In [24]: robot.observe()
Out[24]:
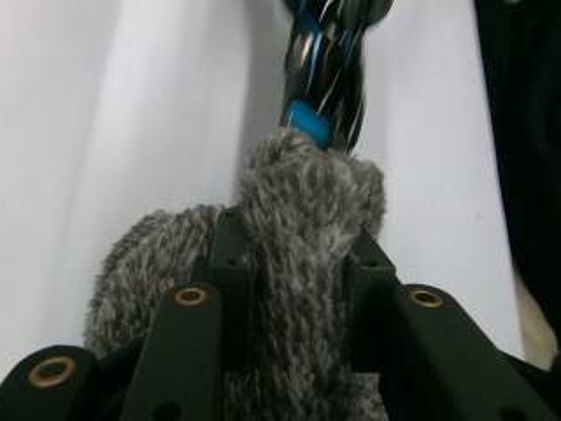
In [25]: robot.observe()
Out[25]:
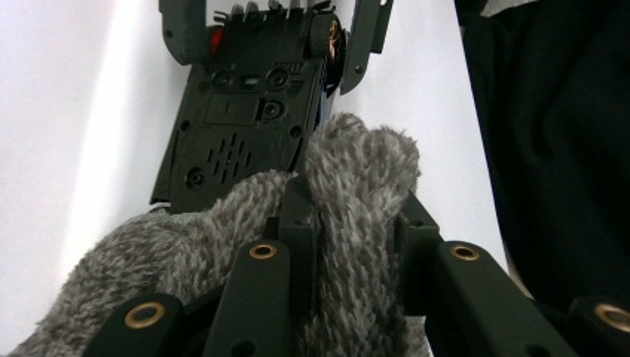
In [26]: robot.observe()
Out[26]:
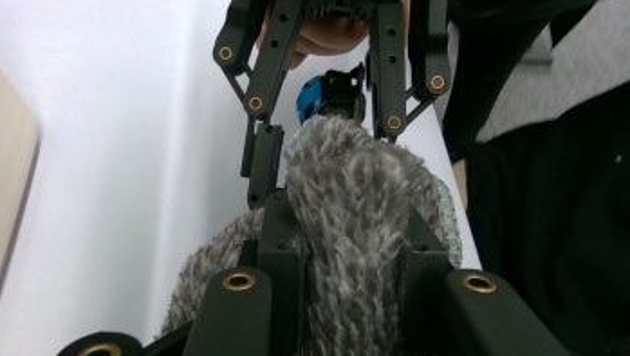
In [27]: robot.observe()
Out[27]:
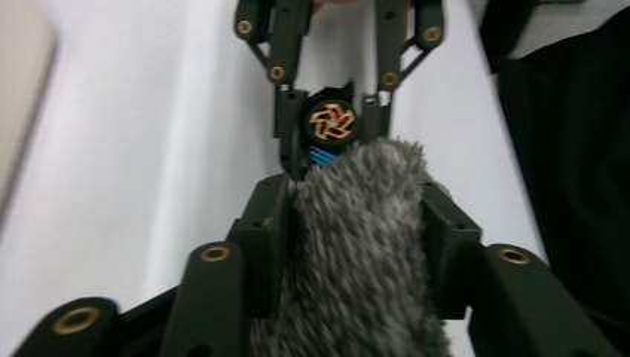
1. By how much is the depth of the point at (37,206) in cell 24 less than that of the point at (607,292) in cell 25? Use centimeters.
3.2 centimeters
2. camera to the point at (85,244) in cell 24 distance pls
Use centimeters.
~17.7 centimeters
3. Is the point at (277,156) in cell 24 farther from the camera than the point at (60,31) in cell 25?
No
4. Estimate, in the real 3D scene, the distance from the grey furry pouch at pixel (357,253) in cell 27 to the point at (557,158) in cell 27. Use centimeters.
~25.9 centimeters
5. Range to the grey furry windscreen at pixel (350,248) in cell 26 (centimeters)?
~8.0 centimeters
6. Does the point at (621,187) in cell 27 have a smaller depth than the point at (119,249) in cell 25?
No
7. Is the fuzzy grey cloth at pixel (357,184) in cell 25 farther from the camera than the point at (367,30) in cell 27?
No
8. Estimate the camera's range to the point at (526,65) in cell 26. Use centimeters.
~128.4 centimeters
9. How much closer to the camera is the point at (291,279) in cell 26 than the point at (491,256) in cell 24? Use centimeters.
11.9 centimeters
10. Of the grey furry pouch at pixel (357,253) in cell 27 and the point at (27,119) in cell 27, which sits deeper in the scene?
The point at (27,119) in cell 27
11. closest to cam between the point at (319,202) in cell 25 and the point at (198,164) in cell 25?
The point at (319,202) in cell 25
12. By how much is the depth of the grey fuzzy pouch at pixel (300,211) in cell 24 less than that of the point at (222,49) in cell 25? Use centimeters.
6.5 centimeters
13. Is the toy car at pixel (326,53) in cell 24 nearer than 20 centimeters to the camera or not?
Yes
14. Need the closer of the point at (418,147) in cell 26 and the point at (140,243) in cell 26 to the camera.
The point at (140,243) in cell 26
